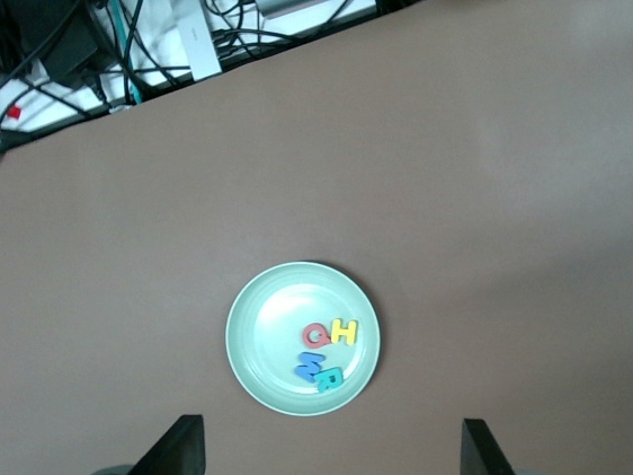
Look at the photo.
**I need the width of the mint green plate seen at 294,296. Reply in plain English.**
The real-world width of the mint green plate seen at 294,296 is close to 19.8 cm.

